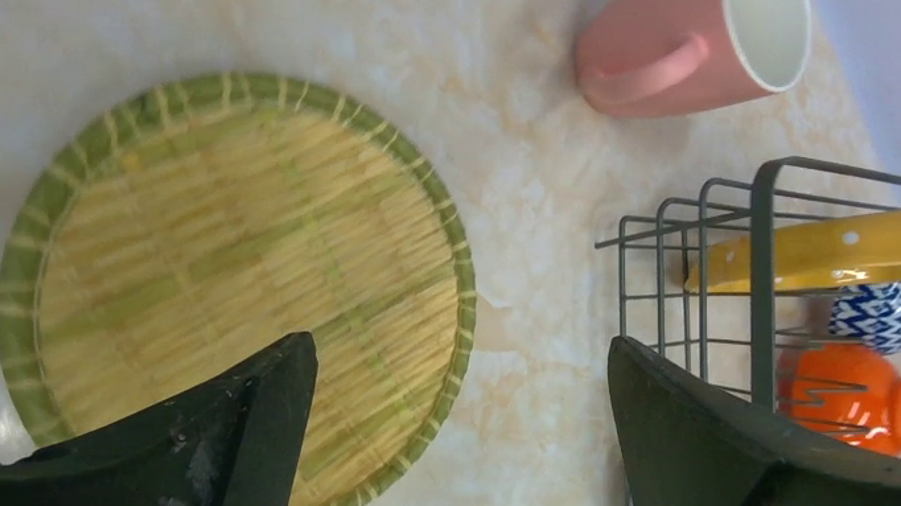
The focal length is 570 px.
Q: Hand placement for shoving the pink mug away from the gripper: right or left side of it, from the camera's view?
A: left
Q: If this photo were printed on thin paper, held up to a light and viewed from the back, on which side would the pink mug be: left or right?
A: left
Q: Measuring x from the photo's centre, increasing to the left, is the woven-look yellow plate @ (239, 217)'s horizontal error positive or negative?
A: positive
